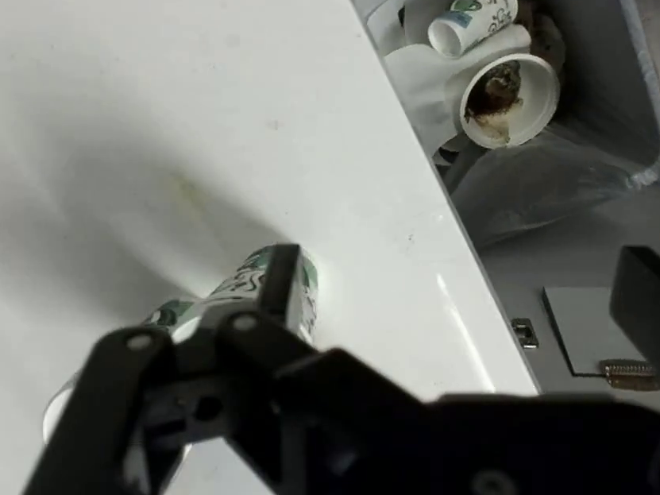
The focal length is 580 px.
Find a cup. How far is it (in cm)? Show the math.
Pixel: (480, 13)
Opposite edges: (453, 0), (492, 34)
Size in the image = √((492 − 453)² + (34 − 0)²) = 52 px
Real size ≈ 6.9 cm
Distance from the camera = focal length × real size / size in the image = 580 × 6.9 / 52 = 77.0 cm
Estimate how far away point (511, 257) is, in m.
0.774
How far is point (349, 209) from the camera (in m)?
0.436
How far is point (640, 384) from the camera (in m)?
0.552
